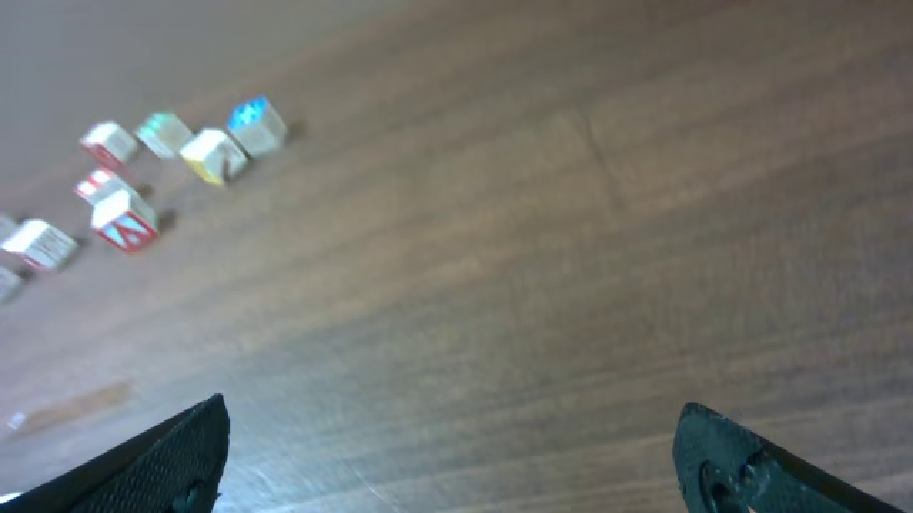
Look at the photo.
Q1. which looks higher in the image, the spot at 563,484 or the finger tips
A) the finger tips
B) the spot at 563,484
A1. A)

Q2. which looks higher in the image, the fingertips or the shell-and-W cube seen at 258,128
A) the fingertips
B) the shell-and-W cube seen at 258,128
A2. B)

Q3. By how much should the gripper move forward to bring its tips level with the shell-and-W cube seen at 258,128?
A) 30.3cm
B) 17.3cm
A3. A)

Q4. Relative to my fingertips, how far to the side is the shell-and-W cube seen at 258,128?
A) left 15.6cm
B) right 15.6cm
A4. A)

